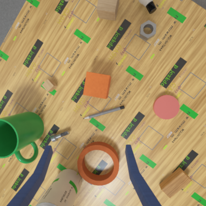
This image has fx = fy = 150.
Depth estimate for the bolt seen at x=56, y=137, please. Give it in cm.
36.3 centimeters.

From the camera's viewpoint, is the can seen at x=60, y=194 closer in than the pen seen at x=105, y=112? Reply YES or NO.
YES.

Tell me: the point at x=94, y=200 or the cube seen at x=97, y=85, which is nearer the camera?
The cube seen at x=97, y=85.

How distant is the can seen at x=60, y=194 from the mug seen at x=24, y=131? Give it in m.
0.145 meters.

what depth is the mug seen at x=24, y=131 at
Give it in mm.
305 millimeters.

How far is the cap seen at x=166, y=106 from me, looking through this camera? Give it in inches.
13.0 inches.

